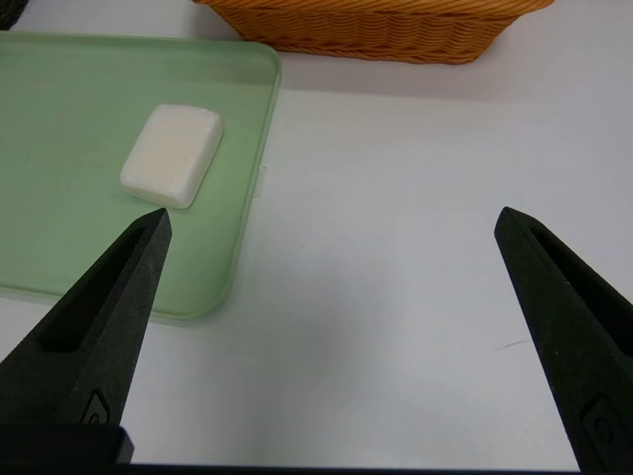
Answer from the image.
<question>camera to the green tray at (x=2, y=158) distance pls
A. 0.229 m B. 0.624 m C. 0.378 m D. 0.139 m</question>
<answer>C</answer>
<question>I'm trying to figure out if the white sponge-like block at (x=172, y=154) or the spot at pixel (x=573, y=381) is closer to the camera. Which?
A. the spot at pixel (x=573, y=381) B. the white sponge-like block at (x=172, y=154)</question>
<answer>A</answer>
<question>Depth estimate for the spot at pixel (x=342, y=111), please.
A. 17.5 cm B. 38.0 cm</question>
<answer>B</answer>
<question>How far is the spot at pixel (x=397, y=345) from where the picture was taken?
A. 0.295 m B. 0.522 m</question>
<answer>A</answer>
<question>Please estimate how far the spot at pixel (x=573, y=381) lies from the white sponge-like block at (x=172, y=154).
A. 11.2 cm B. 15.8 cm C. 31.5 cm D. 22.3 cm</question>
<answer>C</answer>
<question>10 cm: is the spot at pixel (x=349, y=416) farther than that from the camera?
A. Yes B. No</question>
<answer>A</answer>
